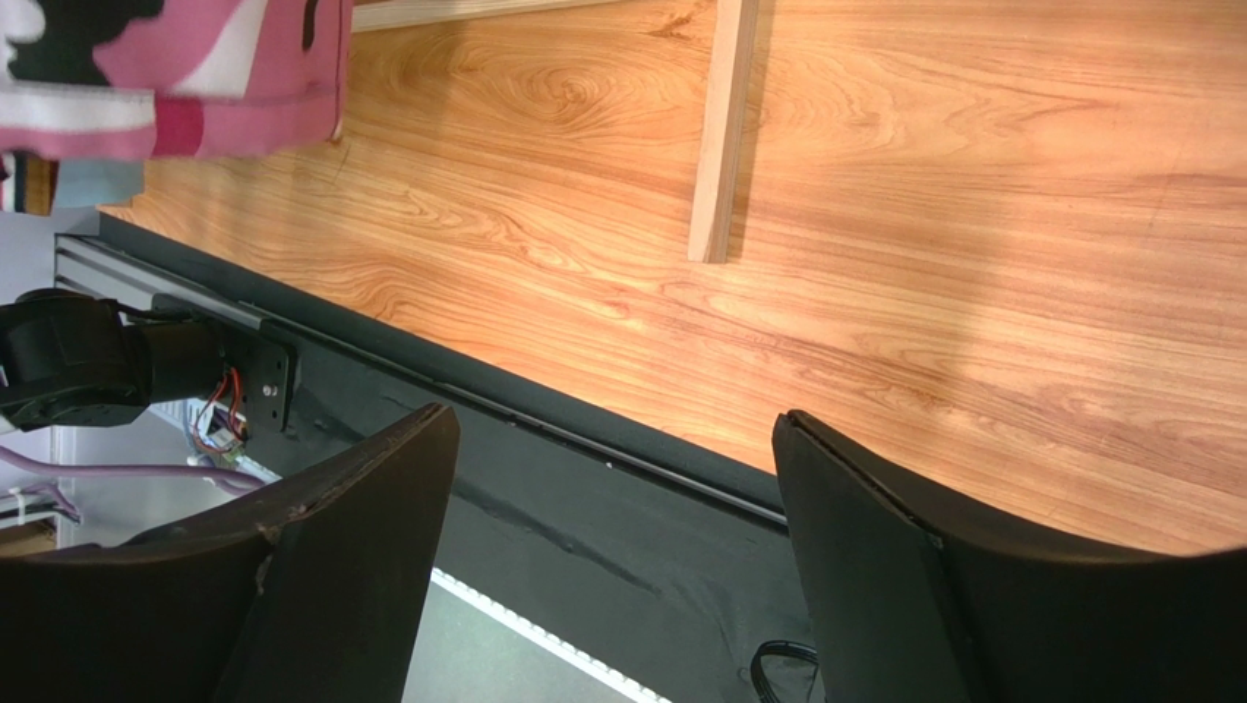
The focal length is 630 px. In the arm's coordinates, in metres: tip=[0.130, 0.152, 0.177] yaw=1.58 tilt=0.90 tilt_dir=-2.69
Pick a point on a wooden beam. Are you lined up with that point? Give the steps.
Wooden beam: at (712, 237)
Going straight down, the gripper lands at: (790, 353)
Error right in the picture ≈ -0.034 m
Error up in the picture ≈ 0.054 m
Picture right, in the arm's axes = (cos(yaw), sin(yaw)) = (cos(1.58), sin(1.58)) = (-0.009, 1.000)
Picture up, in the arm's axes = (-sin(yaw), cos(yaw)) = (-1.000, -0.009)
Move = error right * picture right + error up * picture up = -0.034 * (-0.009, 1.000) + 0.054 * (-1.000, -0.009) = (-0.054, -0.034) m
New position = tip + move = (0.130, 0.152) + (-0.054, -0.034) = (0.076, 0.118) m
Distance to move = sqrt((-0.054)^2 + (-0.034)^2) = 0.064 m
Lined up (within 0.02 m)? 0.064 >= 0.02, so no
